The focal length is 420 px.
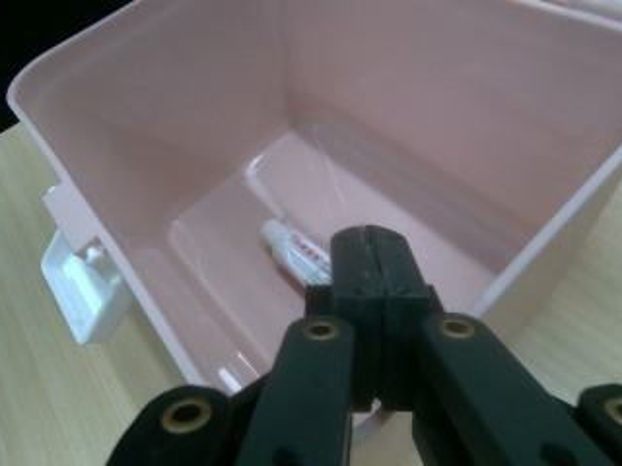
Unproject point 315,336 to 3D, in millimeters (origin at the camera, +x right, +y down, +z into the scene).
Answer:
(1, 17, 71)

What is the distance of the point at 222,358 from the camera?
230 mm

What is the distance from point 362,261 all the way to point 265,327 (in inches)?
5.98

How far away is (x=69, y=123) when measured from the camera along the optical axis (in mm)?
210

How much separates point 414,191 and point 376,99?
61 millimetres

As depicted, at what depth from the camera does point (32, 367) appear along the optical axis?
254 millimetres

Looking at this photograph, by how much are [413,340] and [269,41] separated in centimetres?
23.8

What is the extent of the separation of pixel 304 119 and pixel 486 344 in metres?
0.264

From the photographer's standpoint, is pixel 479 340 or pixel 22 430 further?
pixel 22 430

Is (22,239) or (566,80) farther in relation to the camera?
(22,239)

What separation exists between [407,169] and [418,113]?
0.141 ft

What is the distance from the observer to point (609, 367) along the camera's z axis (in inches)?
7.31

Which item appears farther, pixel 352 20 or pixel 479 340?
pixel 352 20

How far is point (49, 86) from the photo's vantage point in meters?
0.198

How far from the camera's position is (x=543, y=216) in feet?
0.673

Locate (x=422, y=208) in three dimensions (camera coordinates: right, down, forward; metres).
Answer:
(0.068, -0.015, 0.253)

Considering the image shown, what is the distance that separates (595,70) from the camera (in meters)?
0.146

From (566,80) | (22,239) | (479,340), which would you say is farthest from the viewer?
(22,239)

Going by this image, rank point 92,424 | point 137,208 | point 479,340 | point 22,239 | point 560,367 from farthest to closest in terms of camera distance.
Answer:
point 22,239 > point 137,208 > point 92,424 > point 560,367 > point 479,340

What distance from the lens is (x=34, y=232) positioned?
318 millimetres

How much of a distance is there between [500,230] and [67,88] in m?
0.234

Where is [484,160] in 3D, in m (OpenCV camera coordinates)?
(0.091, -0.038, 0.216)

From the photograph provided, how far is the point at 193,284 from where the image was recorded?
260 mm
